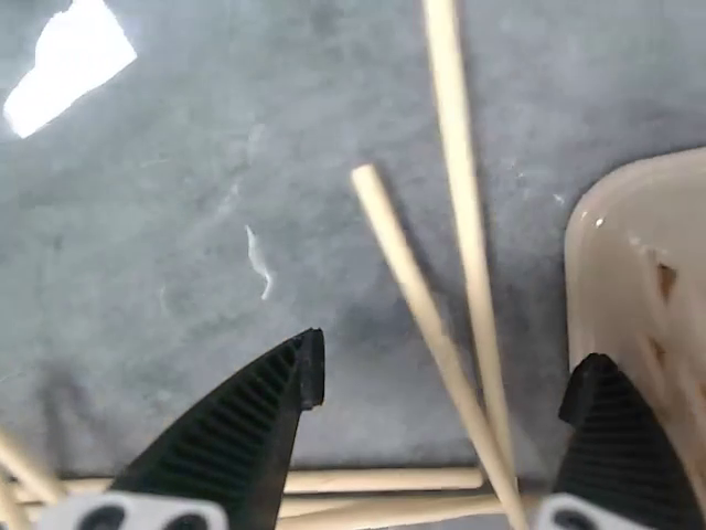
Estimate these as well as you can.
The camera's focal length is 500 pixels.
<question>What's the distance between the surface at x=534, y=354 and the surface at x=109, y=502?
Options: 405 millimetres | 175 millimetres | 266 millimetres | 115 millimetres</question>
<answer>115 millimetres</answer>
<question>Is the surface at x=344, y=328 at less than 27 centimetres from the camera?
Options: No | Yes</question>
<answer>Yes</answer>
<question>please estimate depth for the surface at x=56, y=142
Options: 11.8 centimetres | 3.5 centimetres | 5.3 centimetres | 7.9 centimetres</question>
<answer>11.8 centimetres</answer>
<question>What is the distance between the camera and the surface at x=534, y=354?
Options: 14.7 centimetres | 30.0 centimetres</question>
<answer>14.7 centimetres</answer>
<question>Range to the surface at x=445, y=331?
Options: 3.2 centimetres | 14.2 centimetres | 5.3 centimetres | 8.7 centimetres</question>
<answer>14.2 centimetres</answer>
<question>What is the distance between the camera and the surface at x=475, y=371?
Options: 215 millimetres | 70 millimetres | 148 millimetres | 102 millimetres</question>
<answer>148 millimetres</answer>
